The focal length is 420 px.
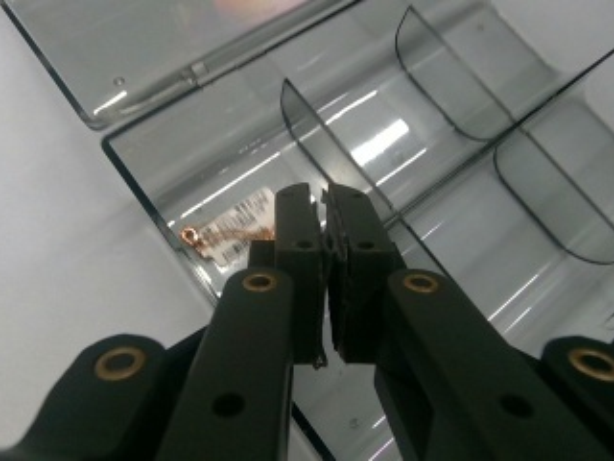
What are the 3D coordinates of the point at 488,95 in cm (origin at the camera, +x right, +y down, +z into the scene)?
(7.6, -5.7, 17.7)

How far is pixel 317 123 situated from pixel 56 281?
10.4 cm

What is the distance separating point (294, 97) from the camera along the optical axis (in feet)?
0.49

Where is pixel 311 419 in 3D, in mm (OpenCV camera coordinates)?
(1, 61, 134)

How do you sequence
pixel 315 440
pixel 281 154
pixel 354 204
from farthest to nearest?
1. pixel 281 154
2. pixel 315 440
3. pixel 354 204

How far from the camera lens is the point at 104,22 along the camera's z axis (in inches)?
6.28

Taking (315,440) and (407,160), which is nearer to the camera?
(315,440)

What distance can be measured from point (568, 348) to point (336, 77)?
130mm

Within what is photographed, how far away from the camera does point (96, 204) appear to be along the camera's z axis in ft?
0.47

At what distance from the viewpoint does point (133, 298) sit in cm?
13.8

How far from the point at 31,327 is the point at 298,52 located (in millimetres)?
138

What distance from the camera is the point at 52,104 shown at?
0.502 feet

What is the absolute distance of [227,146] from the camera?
0.15 meters

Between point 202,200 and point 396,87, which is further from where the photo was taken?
point 396,87

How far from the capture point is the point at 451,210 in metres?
0.16

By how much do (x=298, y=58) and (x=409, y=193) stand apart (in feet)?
0.23

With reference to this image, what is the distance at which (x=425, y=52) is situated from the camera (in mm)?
175
